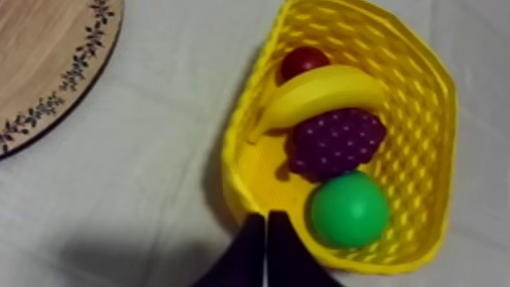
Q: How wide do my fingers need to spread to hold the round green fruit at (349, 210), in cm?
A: It's about 7.0 centimetres across.
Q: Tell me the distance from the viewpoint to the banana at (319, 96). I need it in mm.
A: The camera is 315 millimetres from the banana at (319, 96).
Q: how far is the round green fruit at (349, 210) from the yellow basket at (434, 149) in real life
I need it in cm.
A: Close to 9.5 centimetres.
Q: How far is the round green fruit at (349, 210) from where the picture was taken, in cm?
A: It's 30.0 centimetres away.
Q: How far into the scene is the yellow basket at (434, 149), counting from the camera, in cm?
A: The camera is 31.8 centimetres from the yellow basket at (434, 149).
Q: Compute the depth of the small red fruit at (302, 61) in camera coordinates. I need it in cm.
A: I'd estimate 34.3 centimetres.
